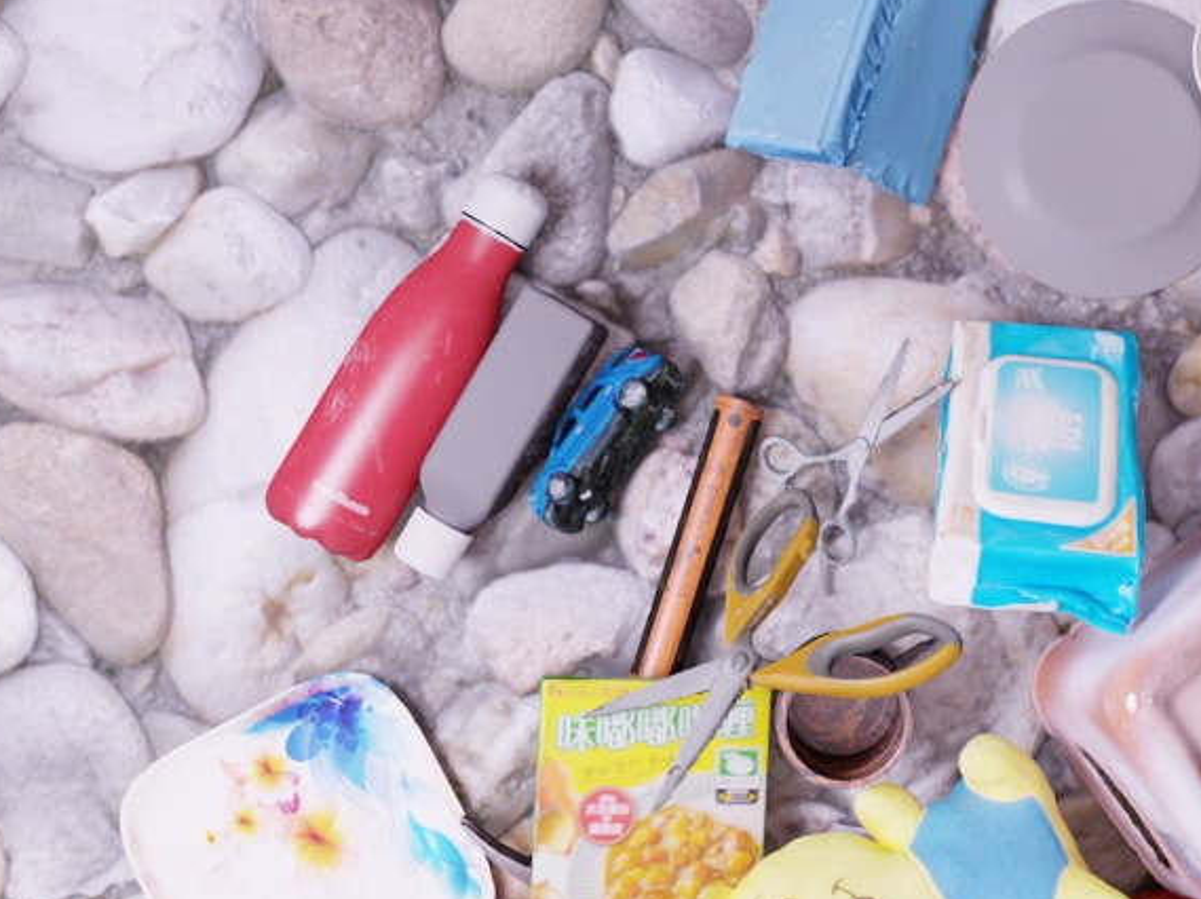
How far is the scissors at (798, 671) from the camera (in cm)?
105.7
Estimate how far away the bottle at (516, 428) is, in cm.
111.6
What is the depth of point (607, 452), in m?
1.11
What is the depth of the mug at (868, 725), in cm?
110.8
